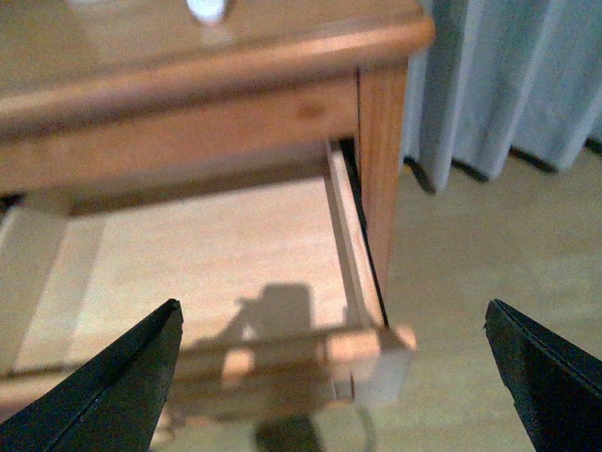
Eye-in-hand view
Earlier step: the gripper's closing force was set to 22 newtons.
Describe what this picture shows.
A gripper's two dark fingers are in front of a brown wooden piece of furniture with an open, empty-looking drawer, and a grey-blue curtain hangs behind it.

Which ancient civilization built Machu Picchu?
The Inca

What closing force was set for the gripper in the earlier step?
The closing force was set to 22 newtons.

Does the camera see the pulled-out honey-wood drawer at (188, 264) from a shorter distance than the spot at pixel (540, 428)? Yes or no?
no

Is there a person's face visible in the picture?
No, there is no face visible in the picture.

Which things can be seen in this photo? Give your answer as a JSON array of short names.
["wooden furniture", "open drawer", "curtain", "floor", "small white object", "gripper fingers"]

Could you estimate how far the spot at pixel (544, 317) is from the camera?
The depth is 65.0 cm.

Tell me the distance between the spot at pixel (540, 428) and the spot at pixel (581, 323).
I'd say 70.9 cm.

